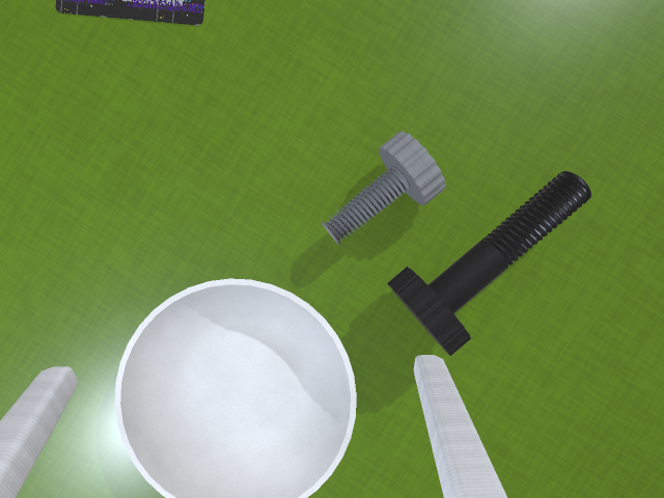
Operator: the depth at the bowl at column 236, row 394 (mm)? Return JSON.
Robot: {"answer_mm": 238}
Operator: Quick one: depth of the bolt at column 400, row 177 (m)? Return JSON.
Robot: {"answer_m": 0.215}
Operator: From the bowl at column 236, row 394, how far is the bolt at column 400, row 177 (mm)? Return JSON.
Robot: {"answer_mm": 151}
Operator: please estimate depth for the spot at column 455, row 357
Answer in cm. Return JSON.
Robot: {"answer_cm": 24.0}
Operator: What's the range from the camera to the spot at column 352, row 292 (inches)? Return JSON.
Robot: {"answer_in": 9.5}
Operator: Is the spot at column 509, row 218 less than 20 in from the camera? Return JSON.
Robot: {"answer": true}
